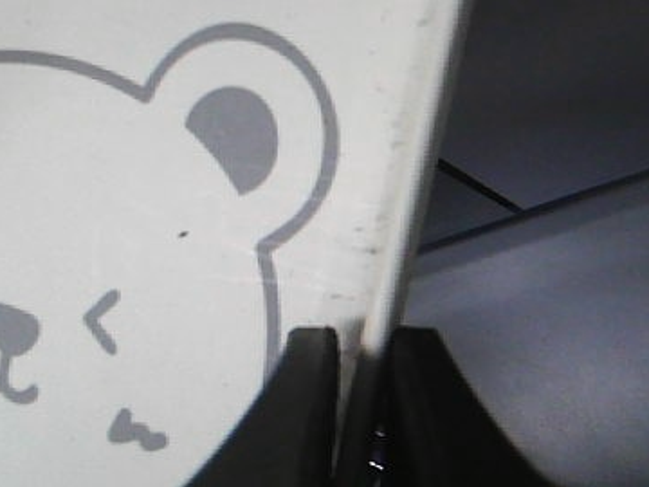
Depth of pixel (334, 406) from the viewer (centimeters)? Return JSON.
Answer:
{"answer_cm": 9.7}
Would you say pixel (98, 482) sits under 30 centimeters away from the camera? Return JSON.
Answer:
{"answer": true}
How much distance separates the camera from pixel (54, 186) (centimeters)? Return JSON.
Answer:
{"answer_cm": 15.8}
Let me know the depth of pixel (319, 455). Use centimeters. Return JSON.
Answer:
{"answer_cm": 8.7}
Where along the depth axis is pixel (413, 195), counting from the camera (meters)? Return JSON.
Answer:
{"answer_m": 0.124}
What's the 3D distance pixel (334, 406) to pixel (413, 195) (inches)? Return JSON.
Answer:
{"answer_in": 1.5}
